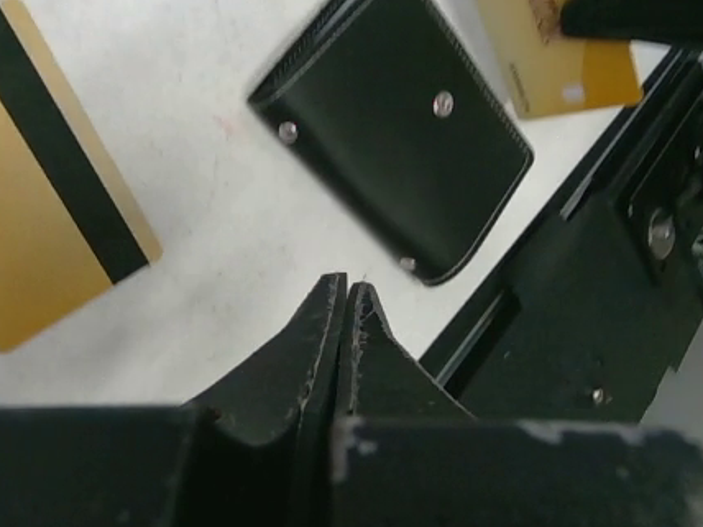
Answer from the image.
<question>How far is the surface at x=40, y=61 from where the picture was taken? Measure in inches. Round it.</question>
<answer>about 7 inches</answer>
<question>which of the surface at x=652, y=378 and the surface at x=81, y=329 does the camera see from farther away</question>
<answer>the surface at x=652, y=378</answer>
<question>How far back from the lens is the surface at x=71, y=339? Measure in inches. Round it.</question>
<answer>about 8 inches</answer>
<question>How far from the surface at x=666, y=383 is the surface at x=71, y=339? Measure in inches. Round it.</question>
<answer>about 14 inches</answer>
